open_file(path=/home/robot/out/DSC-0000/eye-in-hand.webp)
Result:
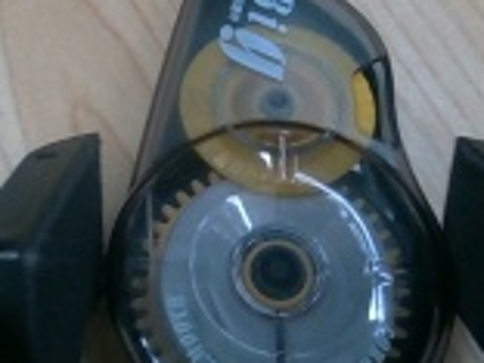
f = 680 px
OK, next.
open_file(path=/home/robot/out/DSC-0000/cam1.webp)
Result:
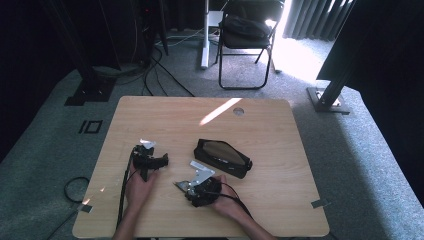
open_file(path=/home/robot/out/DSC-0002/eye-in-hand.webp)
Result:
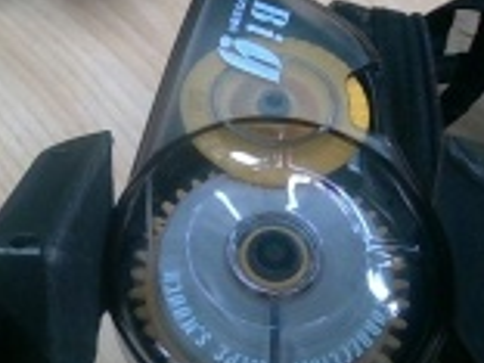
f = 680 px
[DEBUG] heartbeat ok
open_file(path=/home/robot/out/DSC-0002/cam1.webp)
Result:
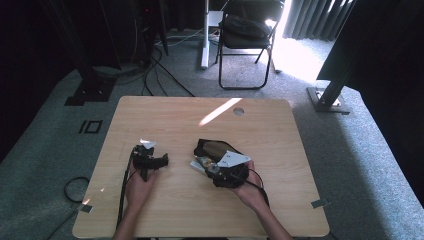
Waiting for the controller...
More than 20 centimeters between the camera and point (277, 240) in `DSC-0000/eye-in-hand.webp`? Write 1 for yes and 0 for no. 0
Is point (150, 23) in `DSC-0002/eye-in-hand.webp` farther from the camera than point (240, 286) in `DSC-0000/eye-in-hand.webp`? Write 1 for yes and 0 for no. 1
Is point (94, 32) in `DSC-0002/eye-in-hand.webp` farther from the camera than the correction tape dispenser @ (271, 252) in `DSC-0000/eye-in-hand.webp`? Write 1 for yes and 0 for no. 1
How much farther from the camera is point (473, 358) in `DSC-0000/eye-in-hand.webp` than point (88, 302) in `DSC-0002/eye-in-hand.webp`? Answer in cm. 2.2
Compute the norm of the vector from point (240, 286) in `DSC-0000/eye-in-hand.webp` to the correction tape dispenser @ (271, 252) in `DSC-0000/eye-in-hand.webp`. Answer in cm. 0.7
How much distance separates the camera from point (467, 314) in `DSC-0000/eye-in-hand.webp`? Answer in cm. 9.2
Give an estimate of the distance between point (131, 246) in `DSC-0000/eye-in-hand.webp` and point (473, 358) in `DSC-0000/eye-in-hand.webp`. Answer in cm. 5.4
